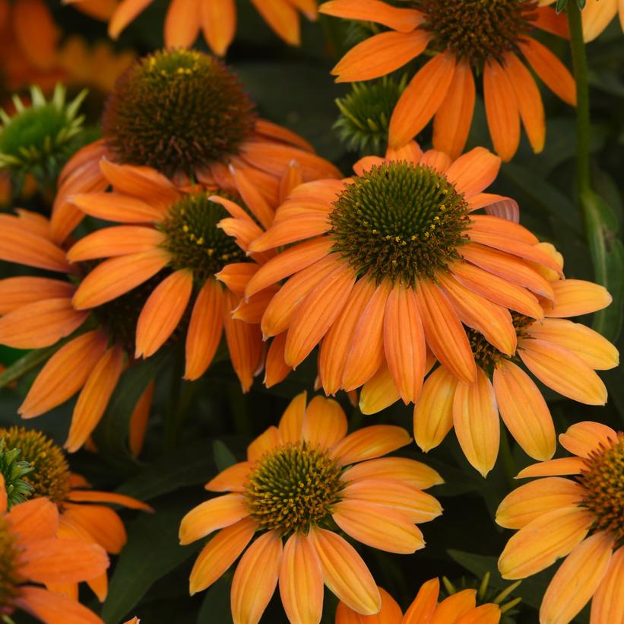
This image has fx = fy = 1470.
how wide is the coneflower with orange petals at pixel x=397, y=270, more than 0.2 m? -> no
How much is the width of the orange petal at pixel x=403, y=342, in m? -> 0.010 m
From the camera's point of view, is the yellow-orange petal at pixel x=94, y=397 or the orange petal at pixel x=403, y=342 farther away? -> the yellow-orange petal
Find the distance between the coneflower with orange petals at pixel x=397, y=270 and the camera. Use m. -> 0.380 m
